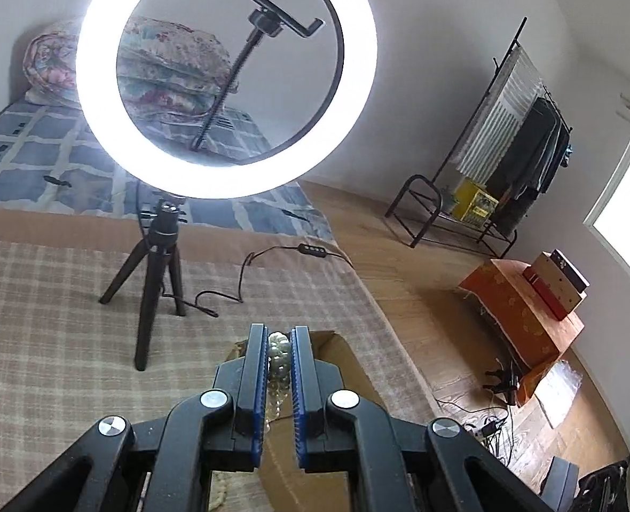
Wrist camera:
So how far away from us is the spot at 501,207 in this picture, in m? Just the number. 2.323
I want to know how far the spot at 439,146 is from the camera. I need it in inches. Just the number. 88.0
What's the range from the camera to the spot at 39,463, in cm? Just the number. 18.5
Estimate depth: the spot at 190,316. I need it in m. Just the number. 0.442
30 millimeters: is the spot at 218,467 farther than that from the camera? Yes.
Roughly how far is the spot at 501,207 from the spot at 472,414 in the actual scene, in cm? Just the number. 182.5
